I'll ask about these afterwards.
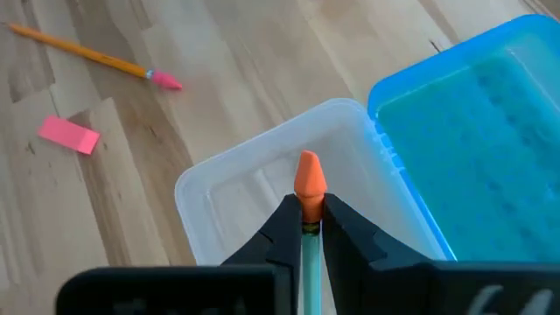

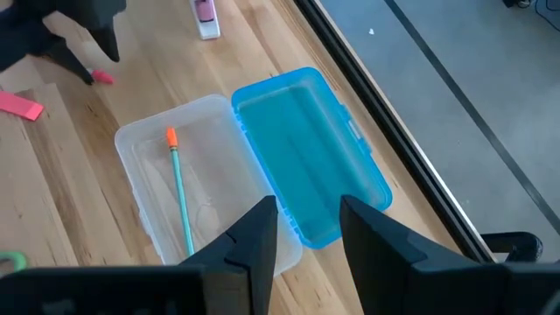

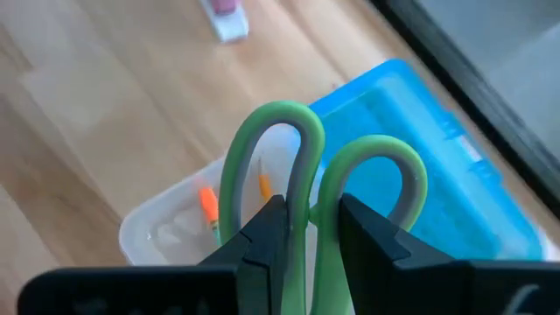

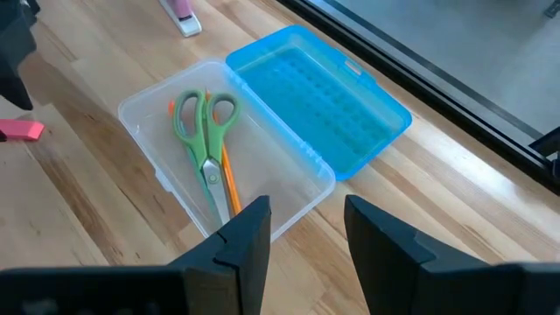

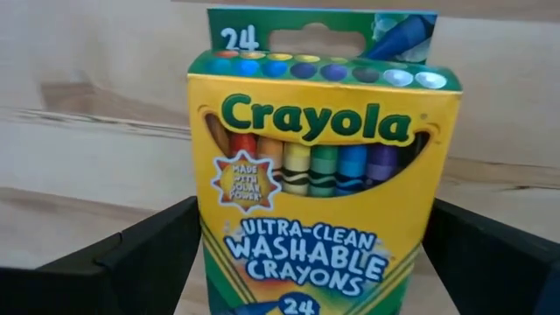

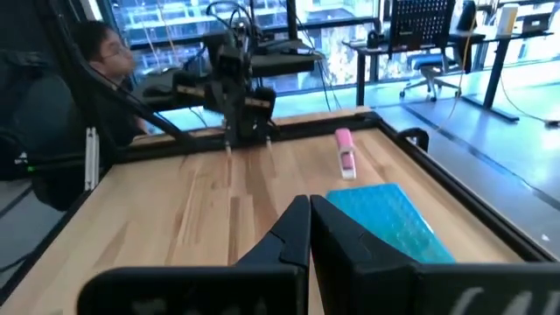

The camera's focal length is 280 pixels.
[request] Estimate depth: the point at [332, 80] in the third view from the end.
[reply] 15.4 inches
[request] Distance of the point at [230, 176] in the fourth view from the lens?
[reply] 11.8 inches
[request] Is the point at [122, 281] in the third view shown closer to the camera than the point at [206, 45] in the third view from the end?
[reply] Yep
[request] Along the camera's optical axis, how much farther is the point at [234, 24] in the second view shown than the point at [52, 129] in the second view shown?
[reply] 4.1 inches
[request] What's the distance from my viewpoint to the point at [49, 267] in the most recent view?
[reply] 17.7 inches
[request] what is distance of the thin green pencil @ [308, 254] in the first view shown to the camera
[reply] 4.0 inches
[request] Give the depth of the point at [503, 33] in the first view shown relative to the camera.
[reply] 8.0 inches
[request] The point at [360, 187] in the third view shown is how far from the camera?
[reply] 9.7 inches
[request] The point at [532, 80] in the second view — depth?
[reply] 77.0 inches
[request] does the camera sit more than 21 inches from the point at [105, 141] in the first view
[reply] Nope
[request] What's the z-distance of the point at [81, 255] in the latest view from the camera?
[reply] 18.3 inches
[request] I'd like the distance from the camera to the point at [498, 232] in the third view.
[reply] 10.3 inches
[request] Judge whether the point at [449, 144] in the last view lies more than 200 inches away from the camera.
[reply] Nope
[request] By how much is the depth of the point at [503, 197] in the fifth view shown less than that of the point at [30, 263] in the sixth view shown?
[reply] 13.6 inches
